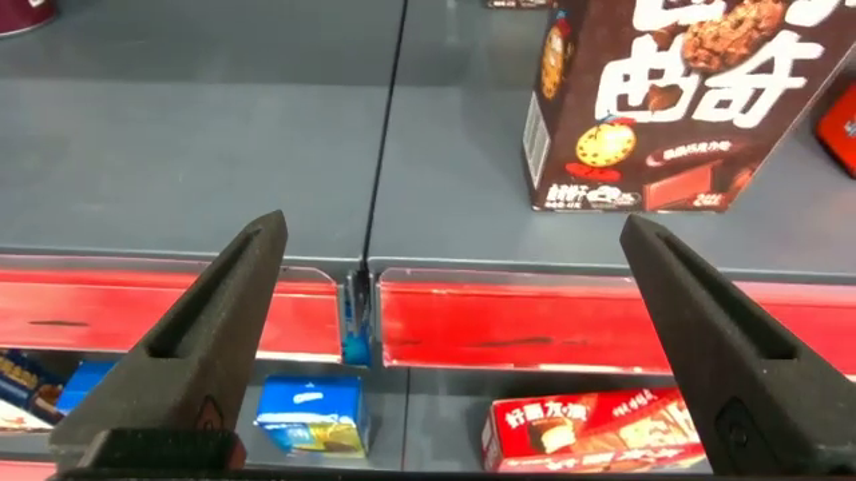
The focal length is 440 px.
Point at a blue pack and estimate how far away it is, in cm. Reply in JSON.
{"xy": [310, 410], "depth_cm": 41.4}
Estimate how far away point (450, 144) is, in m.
0.228
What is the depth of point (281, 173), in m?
0.217
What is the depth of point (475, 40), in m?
0.293
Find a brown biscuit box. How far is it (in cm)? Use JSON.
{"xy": [669, 108], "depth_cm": 15.5}
